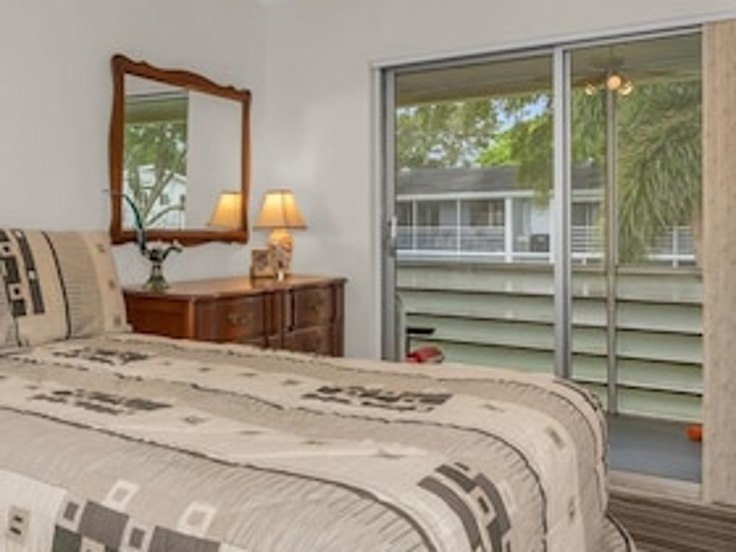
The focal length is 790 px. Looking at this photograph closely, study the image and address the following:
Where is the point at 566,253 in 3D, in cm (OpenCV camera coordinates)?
(93, -12, 417)

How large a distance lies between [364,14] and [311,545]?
12.4 feet

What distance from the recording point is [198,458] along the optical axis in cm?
130

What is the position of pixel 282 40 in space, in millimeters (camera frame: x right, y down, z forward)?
(-520, -1398, 4621)

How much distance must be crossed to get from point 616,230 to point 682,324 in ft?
1.69

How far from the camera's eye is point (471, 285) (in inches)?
175

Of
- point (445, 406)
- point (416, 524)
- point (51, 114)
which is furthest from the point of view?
point (51, 114)

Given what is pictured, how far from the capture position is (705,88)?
12.3 feet

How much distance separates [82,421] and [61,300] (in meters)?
1.18

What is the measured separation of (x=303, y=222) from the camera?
14.3ft

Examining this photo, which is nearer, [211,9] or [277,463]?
[277,463]

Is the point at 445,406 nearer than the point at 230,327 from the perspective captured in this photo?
Yes

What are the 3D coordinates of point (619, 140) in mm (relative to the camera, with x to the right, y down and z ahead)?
(1150, -658, 4065)

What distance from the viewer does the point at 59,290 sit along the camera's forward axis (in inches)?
101

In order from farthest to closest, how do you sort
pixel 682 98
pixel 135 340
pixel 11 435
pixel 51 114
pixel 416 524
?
pixel 682 98 > pixel 51 114 > pixel 135 340 > pixel 11 435 > pixel 416 524

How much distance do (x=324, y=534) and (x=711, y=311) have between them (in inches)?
123

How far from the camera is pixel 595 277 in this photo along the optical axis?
163 inches

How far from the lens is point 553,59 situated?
4101mm

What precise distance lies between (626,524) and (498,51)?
7.39ft

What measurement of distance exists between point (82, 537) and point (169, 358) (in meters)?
1.14

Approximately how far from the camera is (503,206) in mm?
4300

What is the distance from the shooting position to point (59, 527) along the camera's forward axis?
1.21 metres
